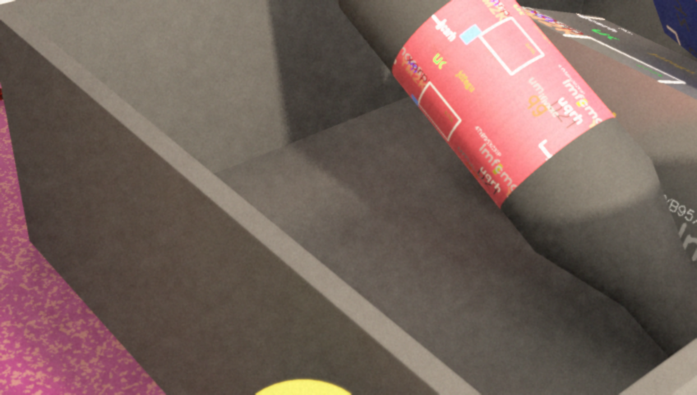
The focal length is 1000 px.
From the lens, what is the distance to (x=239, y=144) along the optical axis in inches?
20.63

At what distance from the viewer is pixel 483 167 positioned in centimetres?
40.9

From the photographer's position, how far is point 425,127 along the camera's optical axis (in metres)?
0.57

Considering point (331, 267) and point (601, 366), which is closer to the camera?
point (601, 366)

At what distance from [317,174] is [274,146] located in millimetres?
32

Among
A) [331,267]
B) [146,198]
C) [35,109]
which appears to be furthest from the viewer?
[331,267]

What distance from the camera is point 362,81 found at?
0.56m

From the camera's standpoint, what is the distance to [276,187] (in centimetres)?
51.5

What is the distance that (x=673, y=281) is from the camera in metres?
0.39

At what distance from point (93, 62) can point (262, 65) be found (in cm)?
9.6

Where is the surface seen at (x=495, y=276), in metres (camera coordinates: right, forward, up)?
(0.068, 0.464, -0.037)

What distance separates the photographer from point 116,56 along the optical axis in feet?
1.47

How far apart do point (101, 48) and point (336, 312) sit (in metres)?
0.22

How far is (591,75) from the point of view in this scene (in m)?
0.45

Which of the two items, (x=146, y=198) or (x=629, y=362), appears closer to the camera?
(x=146, y=198)

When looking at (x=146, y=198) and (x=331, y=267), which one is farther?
(x=331, y=267)

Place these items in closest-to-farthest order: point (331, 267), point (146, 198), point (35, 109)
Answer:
1. point (146, 198)
2. point (35, 109)
3. point (331, 267)

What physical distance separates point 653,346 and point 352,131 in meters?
0.21

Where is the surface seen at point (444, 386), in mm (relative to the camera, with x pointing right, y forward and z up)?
(24, 246, -46)

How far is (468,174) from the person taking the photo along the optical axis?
53.2 centimetres

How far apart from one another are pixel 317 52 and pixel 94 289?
0.18 meters

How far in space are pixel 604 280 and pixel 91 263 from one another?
209 mm

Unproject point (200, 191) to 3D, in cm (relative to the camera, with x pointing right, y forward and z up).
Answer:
(-4.5, 30.9, 0.2)
